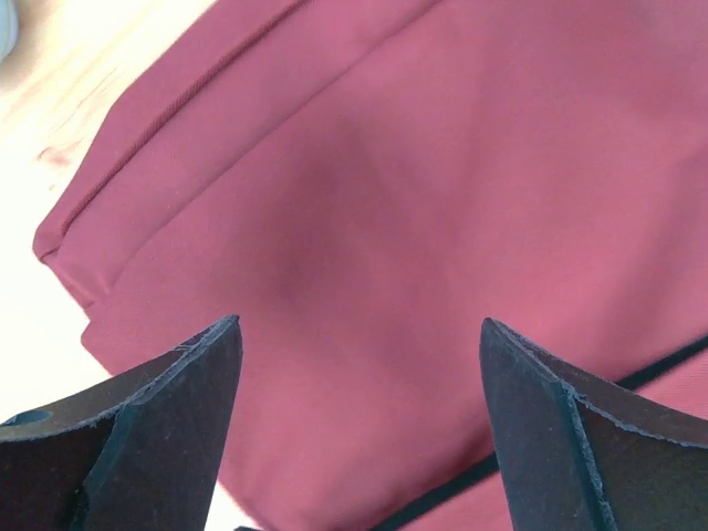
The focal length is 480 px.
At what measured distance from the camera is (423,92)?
0.539ft

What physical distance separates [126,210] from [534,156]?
15.3cm

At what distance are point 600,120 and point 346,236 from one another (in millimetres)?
96

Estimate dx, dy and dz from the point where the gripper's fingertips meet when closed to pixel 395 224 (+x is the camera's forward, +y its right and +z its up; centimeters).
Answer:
(2.4, 1.3, 3.4)

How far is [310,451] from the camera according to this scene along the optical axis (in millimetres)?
195

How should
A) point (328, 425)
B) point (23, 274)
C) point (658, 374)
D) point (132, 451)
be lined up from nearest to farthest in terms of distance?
point (132, 451) → point (658, 374) → point (328, 425) → point (23, 274)

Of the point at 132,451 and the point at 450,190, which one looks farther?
the point at 450,190

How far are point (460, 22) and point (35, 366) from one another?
1.240 ft

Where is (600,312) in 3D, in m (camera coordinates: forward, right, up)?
(0.171, 0.090, -0.017)

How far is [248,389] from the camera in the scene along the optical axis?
0.622 ft

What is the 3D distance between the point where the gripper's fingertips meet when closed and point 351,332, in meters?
0.035

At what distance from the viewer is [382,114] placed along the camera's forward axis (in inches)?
6.55

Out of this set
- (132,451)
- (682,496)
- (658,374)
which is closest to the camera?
(682,496)

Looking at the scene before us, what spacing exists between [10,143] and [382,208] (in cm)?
28.9

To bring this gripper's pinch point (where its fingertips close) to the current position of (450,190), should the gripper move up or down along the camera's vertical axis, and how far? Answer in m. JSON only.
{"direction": "up", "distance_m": 0.045}

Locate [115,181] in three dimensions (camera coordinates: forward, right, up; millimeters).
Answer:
(188, -93, 33)

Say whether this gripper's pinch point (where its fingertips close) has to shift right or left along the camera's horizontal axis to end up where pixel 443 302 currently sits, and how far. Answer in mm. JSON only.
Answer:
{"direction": "right", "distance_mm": 31}

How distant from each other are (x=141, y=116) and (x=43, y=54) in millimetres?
179

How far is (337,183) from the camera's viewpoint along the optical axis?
17.1cm

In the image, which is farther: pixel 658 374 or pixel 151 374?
pixel 658 374

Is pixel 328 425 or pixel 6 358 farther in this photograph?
pixel 6 358

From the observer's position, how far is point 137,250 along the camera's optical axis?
185 millimetres

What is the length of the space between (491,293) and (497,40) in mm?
88

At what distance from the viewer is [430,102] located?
164mm

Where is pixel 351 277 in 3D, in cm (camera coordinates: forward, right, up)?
(17.8, -0.1, -0.4)

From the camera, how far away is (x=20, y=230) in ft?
1.105

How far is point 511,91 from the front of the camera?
16.2 centimetres
